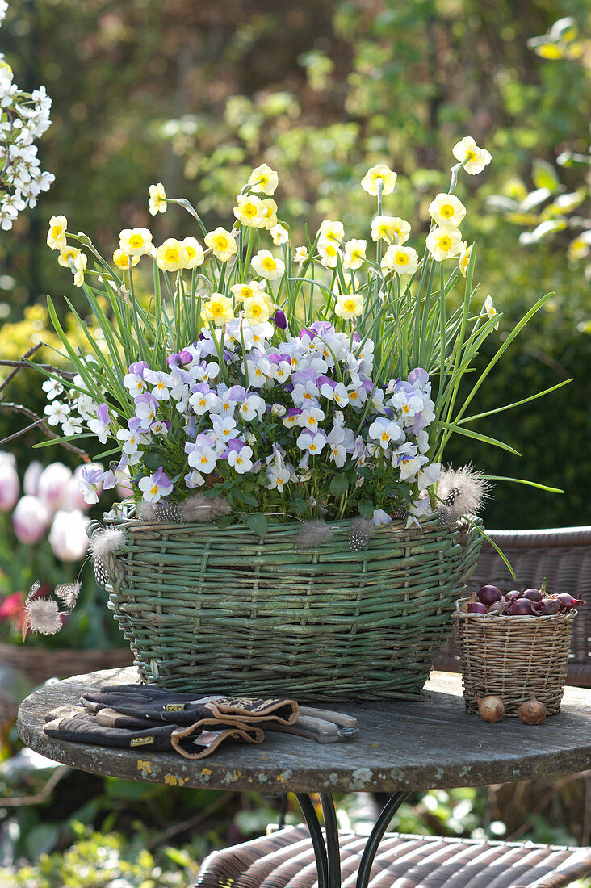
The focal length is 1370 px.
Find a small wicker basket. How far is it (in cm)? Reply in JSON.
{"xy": [513, 658], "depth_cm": 142.7}
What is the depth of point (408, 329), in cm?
147.4
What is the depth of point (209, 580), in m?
1.393
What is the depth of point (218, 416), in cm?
137.2
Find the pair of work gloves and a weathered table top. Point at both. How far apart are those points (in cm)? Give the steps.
Pair of work gloves: at (187, 719), depth ≈ 130.6 cm
Weathered table top: at (351, 762), depth ≈ 125.4 cm
Gap across the image ≈ 15.6 cm
Depth gap = 130.6 - 125.4 = 5.2 cm
Distance = sqrt(gap across the image^2 + depth gap^2) = sqrt(15.6^2 + 5.2^2) = 16.4 cm
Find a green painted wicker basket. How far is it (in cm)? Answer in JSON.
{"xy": [286, 609], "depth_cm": 138.7}
